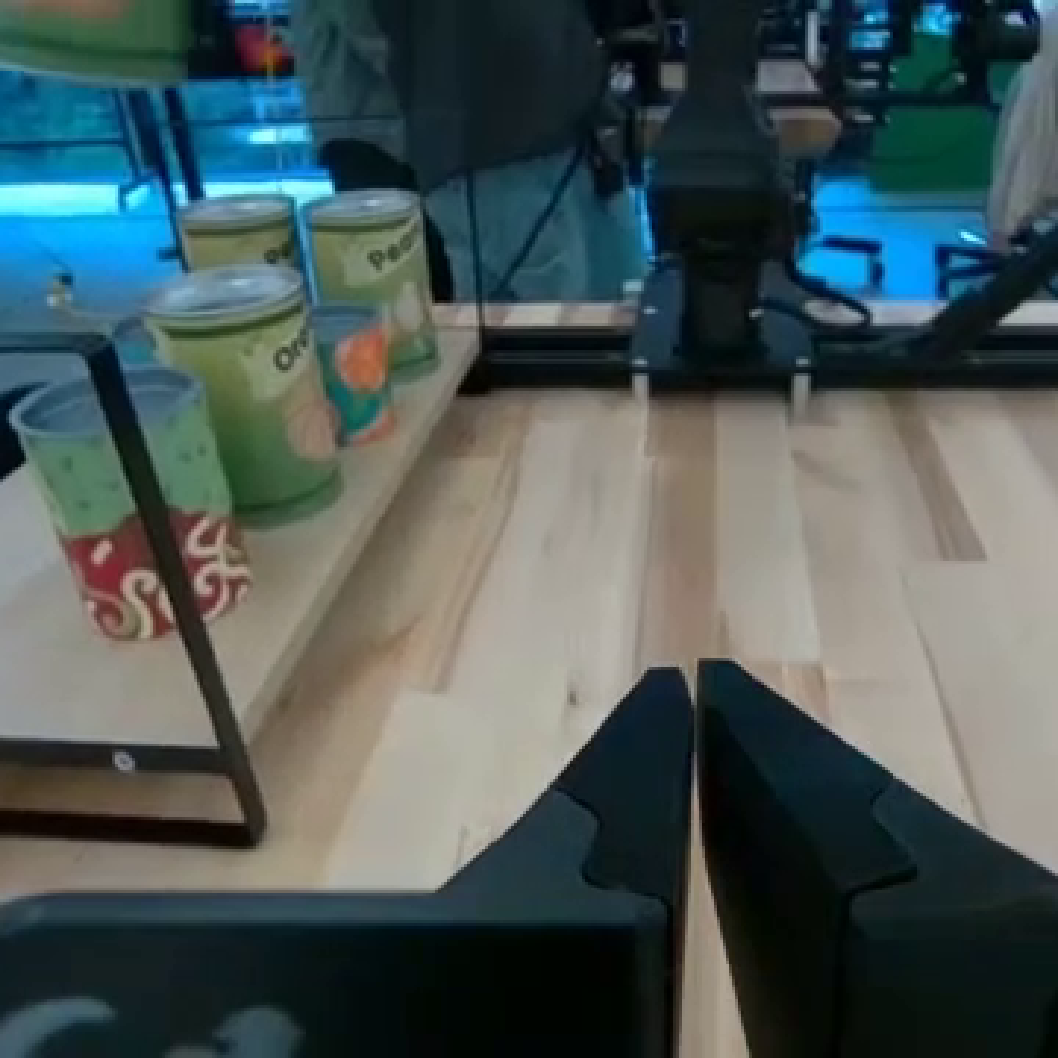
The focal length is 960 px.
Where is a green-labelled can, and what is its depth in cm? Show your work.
Position in the image: (224, 318)
Opposite edges: (217, 268), (273, 520)
Span in pixels = sqrt((273 - 217)^2 + (520 - 268)^2) = 258 px
Actual span ≈ 11.1 cm
Distance from the camera = focal length * actual span / span in pixels = 960 * 11.1 / 258 = 41.3 cm
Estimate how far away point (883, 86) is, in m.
2.021
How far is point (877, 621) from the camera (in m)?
0.426
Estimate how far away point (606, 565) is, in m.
0.471
